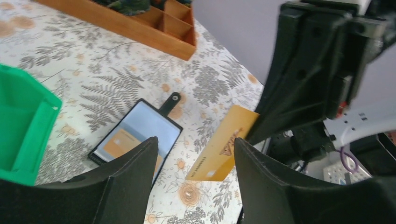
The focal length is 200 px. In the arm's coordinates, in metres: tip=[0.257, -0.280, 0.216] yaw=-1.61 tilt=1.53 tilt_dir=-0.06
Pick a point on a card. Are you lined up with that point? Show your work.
Card: at (224, 149)
Spot straight below the gripper: (123, 201)
Gap right in the picture ≈ 0.043 m
Gap up in the picture ≈ 0.012 m
Picture right, in the arm's axes = (cos(yaw), sin(yaw)) = (cos(-1.61), sin(-1.61)) = (-0.039, -0.999)
Picture up, in the arm's axes = (-sin(yaw), cos(yaw)) = (0.999, -0.039)
Move = gap right × picture right + gap up × picture up = 0.043 × (-0.039, -0.999) + 0.012 × (0.999, -0.039) = (0.010, -0.043) m
New position = tip + move = (0.257, -0.280) + (0.010, -0.043) = (0.267, -0.323) m
Length of the move = √(0.010² + (-0.043)²) = 0.044 m
Lined up (within 0.02 m)? 0.044 ≥ 0.02, so no
